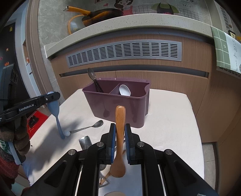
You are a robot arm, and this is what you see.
- Tell me which of the dark metal spoon near column 91, row 75 and the purple caddy near column 108, row 105 sits nearer to the lens.
- The purple caddy.
- The white-clothed table near column 165, row 120 — depth?
- About 25.1 cm.
- Depth to point column 151, row 98, please.
- About 34.7 cm.
- Can you tell how far point column 74, row 60 is from the camera?
- About 44.0 cm.
- Q: distance between the white-clothed table near column 165, row 120 and point column 175, row 63?
- About 23.1 cm.
- How far does the camera sit from the white spoon near column 124, row 90?
- About 26.7 cm.
- how far between the wooden spoon near column 120, row 119 and the white spoon near column 124, row 90
- About 16.1 cm.
- Estimate, in the real 3D scene, the distance from point column 151, row 58 to the purple caddy near column 108, row 105.
- About 25.2 cm.
